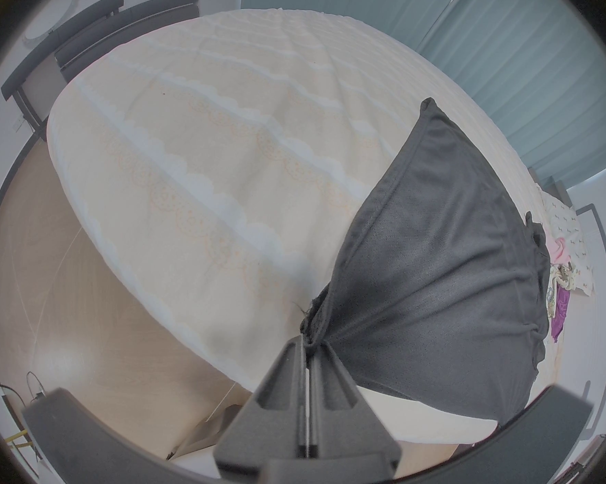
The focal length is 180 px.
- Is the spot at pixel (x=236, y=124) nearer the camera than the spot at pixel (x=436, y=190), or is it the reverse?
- the spot at pixel (x=236, y=124)
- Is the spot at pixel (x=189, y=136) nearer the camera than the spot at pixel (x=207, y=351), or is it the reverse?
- the spot at pixel (x=207, y=351)
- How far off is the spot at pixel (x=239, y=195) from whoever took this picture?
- 0.109 m
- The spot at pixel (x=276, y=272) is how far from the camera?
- 0.102 m
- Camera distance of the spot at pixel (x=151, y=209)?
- 0.094 m
